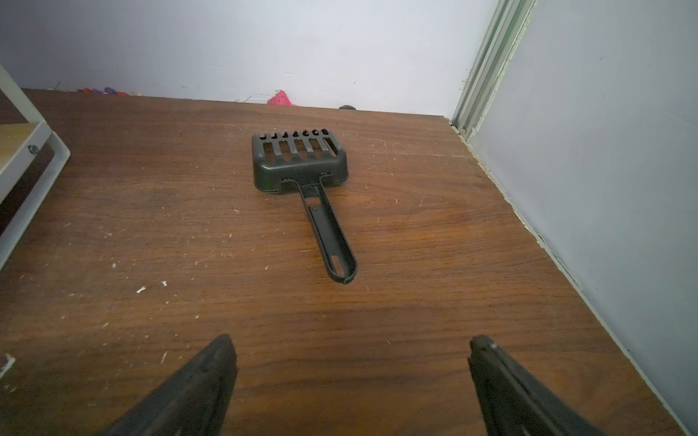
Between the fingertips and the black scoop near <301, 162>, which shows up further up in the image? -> In the image, the black scoop near <301, 162> appears further up.
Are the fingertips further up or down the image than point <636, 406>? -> In the image, the fingertips appear further up.
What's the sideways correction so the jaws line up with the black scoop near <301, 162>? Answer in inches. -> About 2.0 in to the left, I think.
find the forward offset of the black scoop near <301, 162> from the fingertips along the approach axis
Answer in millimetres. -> 177 mm along the approach axis.
